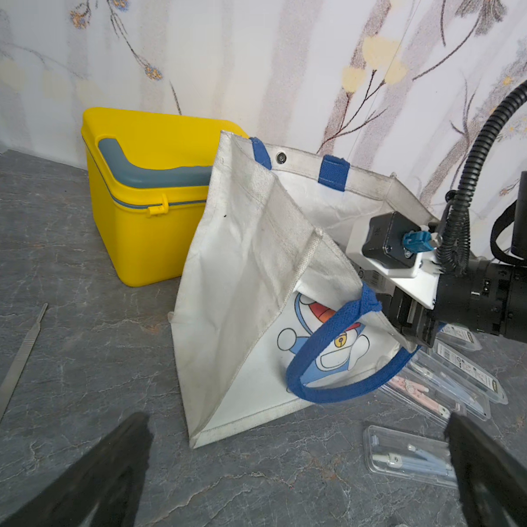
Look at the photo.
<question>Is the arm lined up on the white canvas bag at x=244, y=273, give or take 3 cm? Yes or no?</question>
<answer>No.</answer>
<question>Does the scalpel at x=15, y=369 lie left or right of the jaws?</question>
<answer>left</answer>
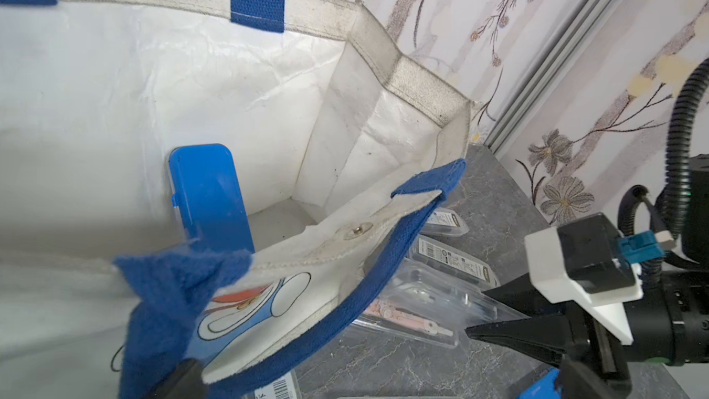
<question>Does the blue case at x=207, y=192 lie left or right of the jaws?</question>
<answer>left</answer>
